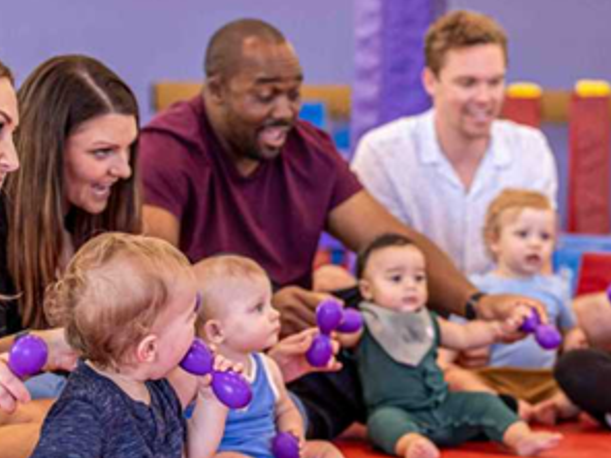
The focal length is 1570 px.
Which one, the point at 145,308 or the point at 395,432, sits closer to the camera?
the point at 145,308

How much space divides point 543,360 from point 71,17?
5498 mm

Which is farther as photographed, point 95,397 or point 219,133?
point 219,133

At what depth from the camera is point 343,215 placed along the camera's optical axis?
4136 mm

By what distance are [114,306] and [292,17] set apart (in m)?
6.88

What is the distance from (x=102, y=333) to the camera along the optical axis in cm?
247

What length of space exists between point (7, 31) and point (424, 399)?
5982 mm

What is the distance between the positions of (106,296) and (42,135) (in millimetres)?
718

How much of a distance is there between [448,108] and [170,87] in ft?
13.8

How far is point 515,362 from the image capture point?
4.37m

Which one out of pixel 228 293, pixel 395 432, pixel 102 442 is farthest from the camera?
pixel 395 432

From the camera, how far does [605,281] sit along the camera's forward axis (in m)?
5.62

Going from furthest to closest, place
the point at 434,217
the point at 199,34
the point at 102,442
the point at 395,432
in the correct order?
1. the point at 199,34
2. the point at 434,217
3. the point at 395,432
4. the point at 102,442

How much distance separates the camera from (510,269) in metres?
4.31

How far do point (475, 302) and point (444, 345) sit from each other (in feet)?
0.45

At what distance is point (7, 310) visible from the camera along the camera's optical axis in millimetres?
3084

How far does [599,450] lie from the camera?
383 centimetres

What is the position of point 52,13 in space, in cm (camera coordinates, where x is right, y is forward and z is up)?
(-148, 925, 126)

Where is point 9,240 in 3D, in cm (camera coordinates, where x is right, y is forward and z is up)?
(-58, 308, -2)

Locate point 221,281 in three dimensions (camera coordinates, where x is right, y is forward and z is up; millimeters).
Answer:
(-163, 3081, -103)

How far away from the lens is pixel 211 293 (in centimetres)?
308

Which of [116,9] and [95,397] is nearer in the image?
[95,397]

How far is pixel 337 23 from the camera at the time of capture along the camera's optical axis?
9.20 m
